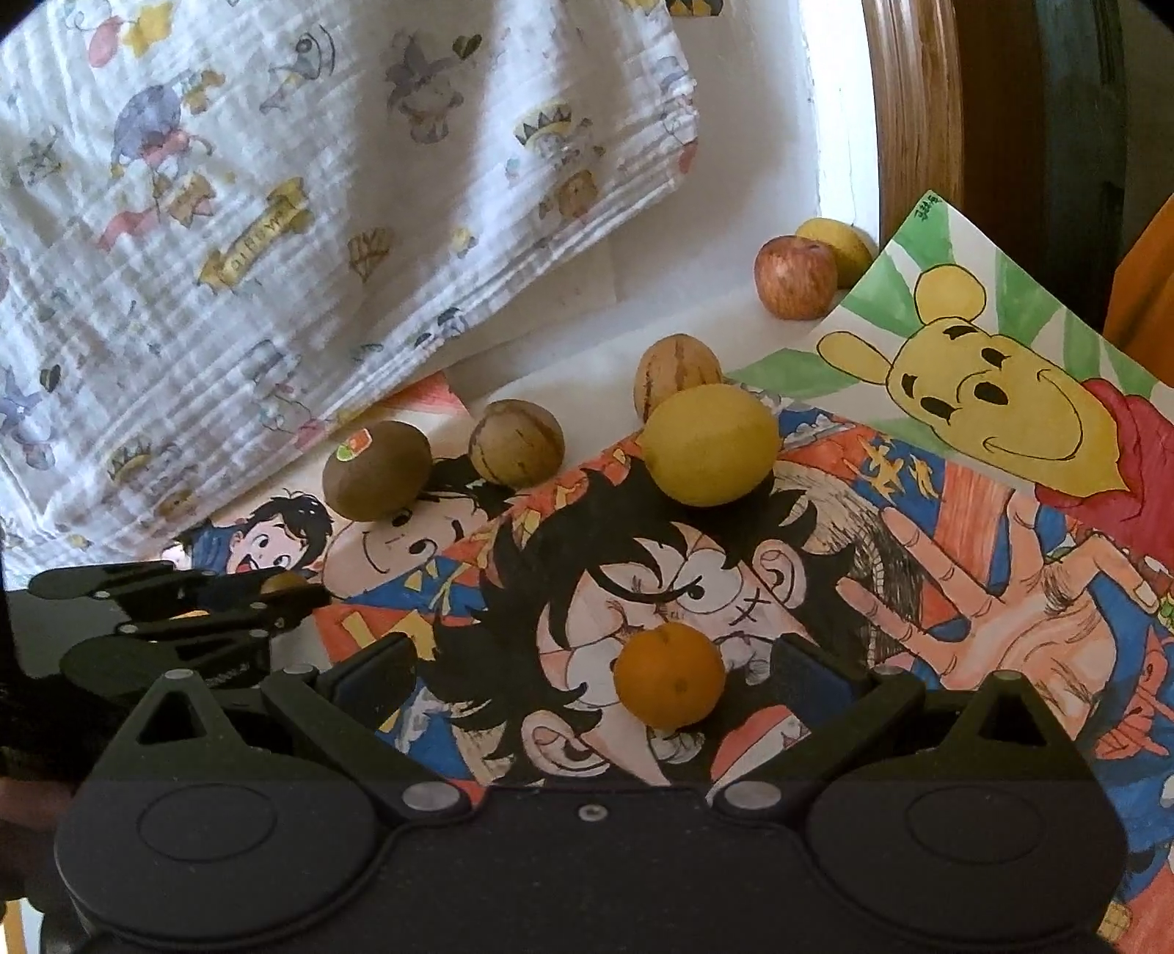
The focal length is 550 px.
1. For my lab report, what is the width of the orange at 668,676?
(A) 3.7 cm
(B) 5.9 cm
(A)
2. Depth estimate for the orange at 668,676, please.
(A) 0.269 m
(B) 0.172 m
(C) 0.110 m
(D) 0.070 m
(B)
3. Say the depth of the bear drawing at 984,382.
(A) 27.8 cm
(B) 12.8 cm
(A)
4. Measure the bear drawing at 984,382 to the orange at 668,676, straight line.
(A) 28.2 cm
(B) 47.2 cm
(A)
